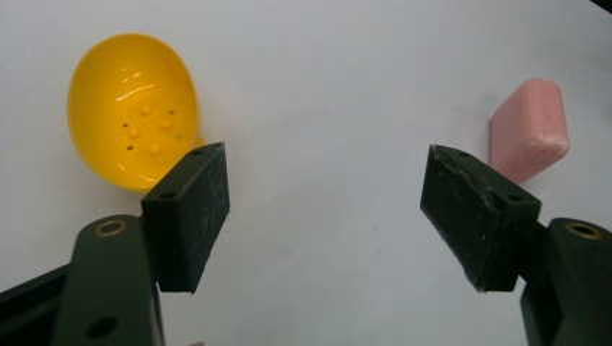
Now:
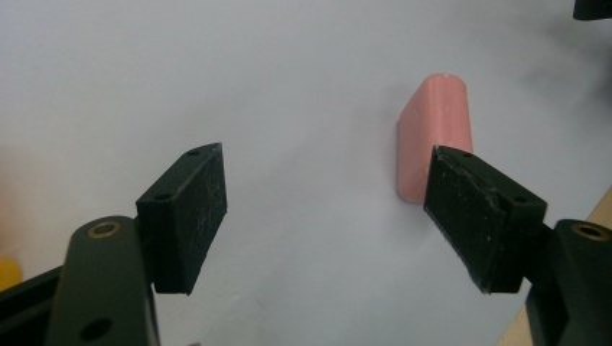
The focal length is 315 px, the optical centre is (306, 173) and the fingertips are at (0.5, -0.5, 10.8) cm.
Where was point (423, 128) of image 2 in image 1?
[522, 118]
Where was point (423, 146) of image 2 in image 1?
[522, 134]
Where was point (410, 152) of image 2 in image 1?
[506, 138]
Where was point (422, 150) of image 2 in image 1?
[520, 134]
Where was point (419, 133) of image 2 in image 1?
[518, 122]
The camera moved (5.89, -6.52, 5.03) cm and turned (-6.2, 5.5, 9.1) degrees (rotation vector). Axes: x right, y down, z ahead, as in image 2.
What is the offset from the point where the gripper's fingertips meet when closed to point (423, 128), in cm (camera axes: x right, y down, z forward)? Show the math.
Same point in image 1: (522, 118)
Lens distortion: small
Without the rotation = (522, 118) rotated by (6.2, -5.5, -9.1) degrees = (472, 56)
Disparity in y = 56 − 128 = -72 px
Pixels from centre = 56 − 173 = -117 px
Depth = (focal length × move down − pixels from centre × move ahead) ÷ disparity = (315 × (-6.52) − (-117) × 5.03) ÷ (-72) = (-2053.8 − (-588.51)) ÷ (-72) = -1465.29 ÷ (-72) = 20.4 cm
Right of the camera = (x − centre x) × depth ÷ focal length = (423 − 306) × 20.4 ÷ 315 = 7.6 cm
Down from the camera = (y − centre y) × depth ÷ focal length = (128 − 173) × 20.4 ÷ 315 = -2.9 cm
Offset = (right, down, depth) − fingertips = (7.6, -2.9, 20.4) − (0.5, -0.5, 10.8) = (7.1, -2.4, 9.6) cm
Is that point where the fingertips would close? no
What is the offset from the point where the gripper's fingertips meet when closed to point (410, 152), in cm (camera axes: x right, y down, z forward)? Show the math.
Same point in image 1: (506, 138)
Lens distortion: small
Without the rotation = (506, 138) rotated by (6.2, -5.5, -9.1) degrees = (460, 78)
Disparity in y = 78 − 152 = -74 px
Pixels from centre = 78 − 173 = -95 px
Depth = (focal length × move down − pixels from centre × move ahead) ÷ disparity = (315 × (-6.52) − (-95) × 5.03) ÷ (-74) = (-2053.8 − (-477.85)) ÷ (-74) = -1575.95 ÷ (-74) = 21.3 cm
Right of the camera = (x − centre x) × depth ÷ focal length = (410 − 306) × 21.3 ÷ 315 = 7.0 cm
Down from the camera = (y − centre y) × depth ÷ focal length = (152 − 173) × 21.3 ÷ 315 = -1.4 cm
Offset = (right, down, depth) − fingertips = (7.0, -1.4, 21.3) − (0.5, -0.5, 10.8) = (6.5, -0.9, 10.5) cm
Is that point where the fingertips would close? no
